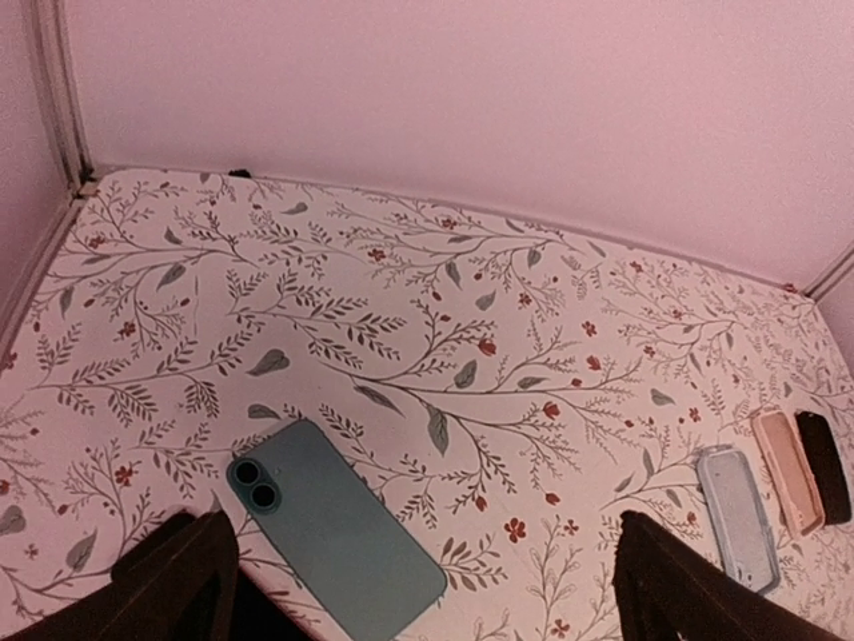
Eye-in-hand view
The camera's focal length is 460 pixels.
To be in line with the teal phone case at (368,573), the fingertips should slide 3.4 centimetres left.
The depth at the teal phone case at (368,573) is 24.5 centimetres.
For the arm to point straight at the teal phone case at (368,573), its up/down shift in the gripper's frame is 16.0 centimetres down.
